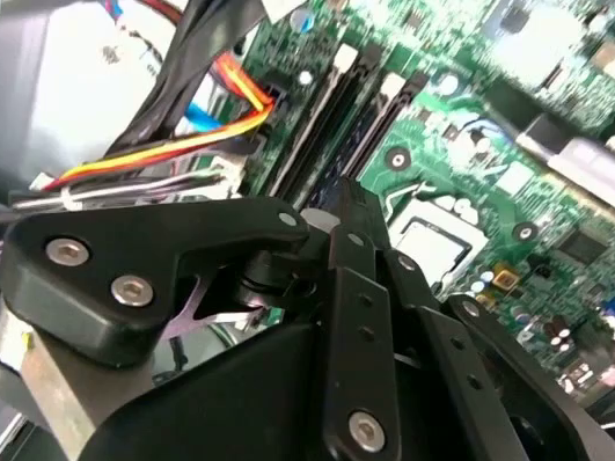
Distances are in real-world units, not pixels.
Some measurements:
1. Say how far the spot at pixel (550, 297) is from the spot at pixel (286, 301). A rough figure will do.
Estimated: 7 inches.
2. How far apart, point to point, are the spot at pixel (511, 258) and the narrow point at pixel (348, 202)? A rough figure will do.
5 inches or so.
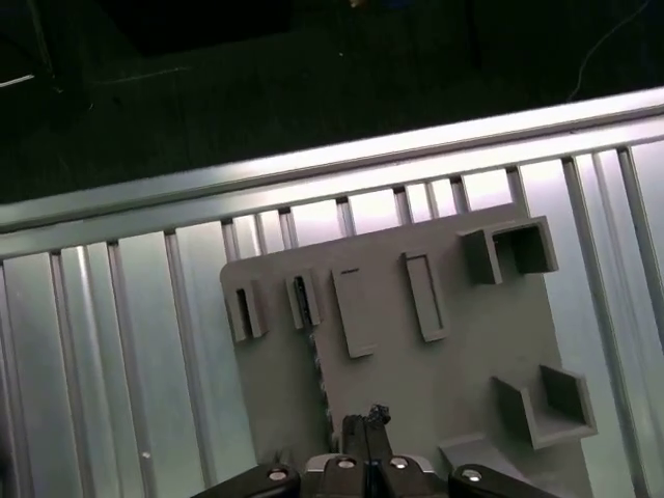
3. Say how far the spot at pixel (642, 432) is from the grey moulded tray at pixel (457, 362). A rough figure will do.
Estimated: 5 inches.
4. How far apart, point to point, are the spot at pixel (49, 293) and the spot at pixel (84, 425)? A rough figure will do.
4 inches or so.
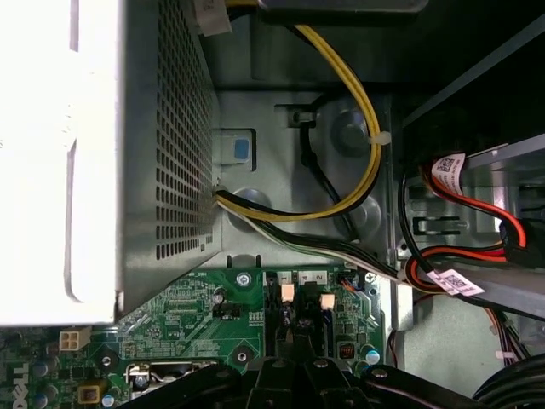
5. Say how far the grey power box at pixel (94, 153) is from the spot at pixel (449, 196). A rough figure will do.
Estimated: 5 inches.
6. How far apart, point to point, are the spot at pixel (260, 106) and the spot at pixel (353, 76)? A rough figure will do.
4 inches or so.
